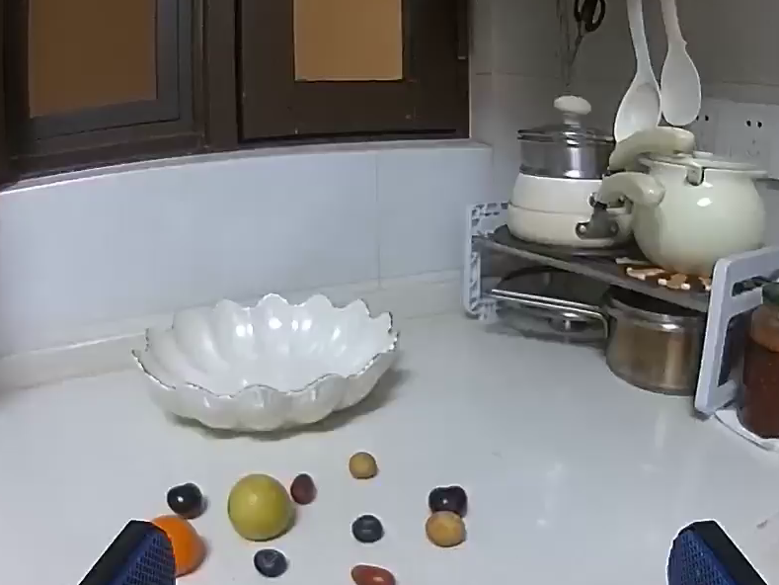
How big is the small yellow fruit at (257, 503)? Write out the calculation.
Physical size ≈ 4.9 cm
Endpoints: (243, 478), (276, 537)
Apparent size = sqrt((276 - 243)^2 + (537 - 478)^2) = 68 px
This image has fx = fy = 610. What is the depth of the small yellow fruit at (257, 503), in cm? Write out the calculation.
Depth = focal length * physical size / apparent size = 610 * 4.9 / 68 = 44.0 cm
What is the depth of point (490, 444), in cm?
55.8
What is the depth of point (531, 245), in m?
0.749
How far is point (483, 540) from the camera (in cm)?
42.9
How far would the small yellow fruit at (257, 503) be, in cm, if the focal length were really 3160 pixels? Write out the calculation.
Depth = focal length * physical size / apparent size = 3160 * 4.9 / 68 = 227.7 cm
